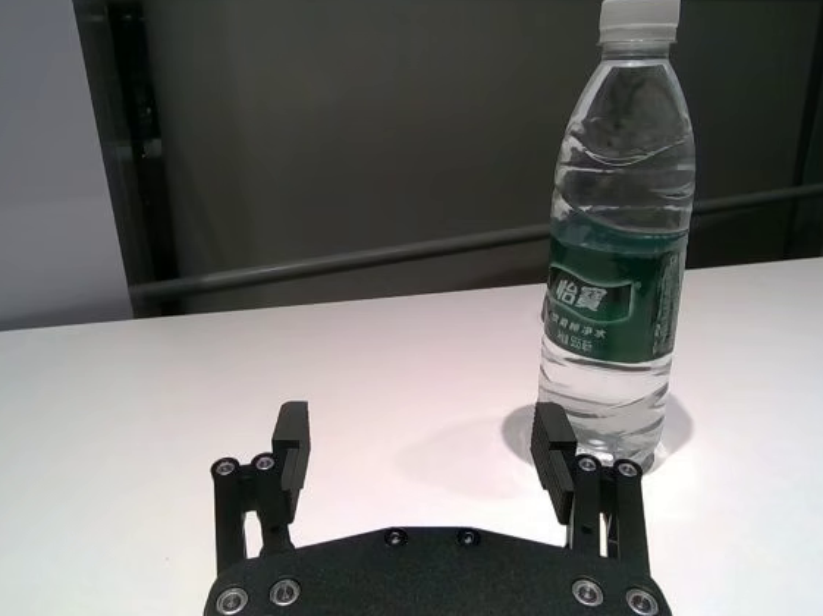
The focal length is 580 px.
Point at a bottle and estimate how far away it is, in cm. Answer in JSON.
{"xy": [625, 169], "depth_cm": 23.6}
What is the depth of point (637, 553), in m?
0.120
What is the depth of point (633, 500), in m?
0.132
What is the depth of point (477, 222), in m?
0.971
